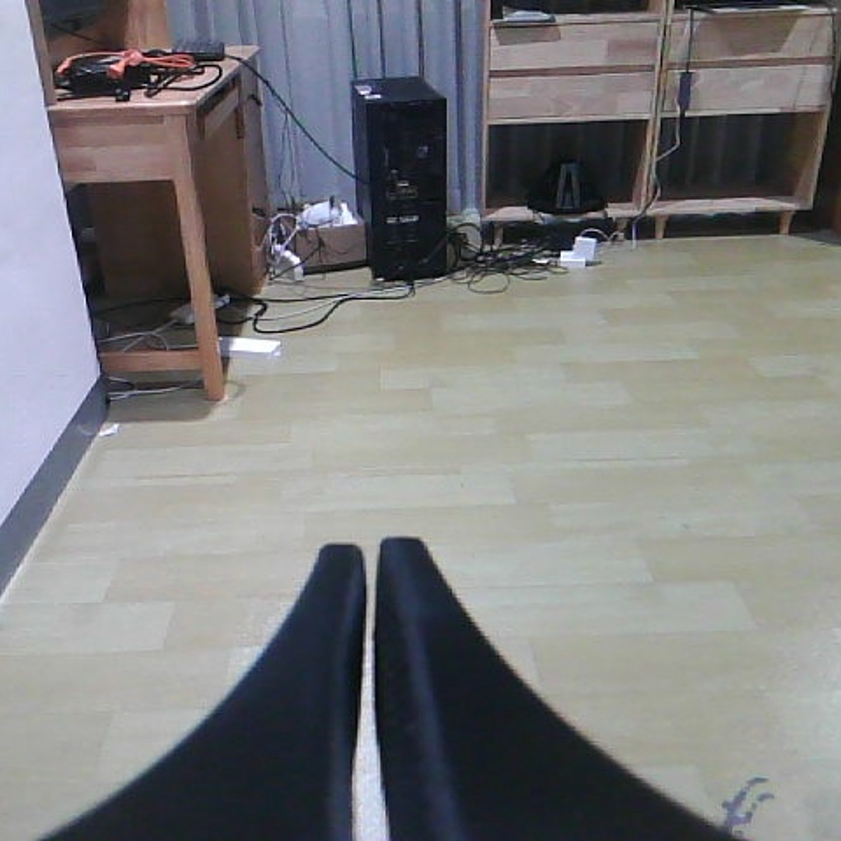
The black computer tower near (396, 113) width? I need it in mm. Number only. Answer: 277
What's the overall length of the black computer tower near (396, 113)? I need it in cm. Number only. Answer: 67.8
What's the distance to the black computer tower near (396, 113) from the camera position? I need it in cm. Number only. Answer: 267.2
